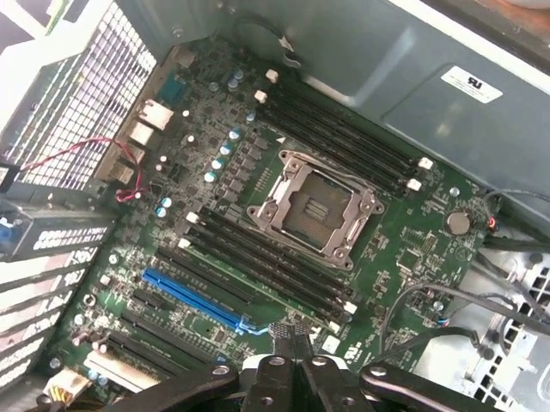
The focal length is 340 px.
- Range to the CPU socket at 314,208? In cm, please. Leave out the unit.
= 29.2
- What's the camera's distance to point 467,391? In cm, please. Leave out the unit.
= 30.6
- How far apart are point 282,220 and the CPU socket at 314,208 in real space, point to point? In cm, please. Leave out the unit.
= 2.9
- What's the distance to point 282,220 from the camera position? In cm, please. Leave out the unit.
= 28.9
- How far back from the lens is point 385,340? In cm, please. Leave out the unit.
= 28.9
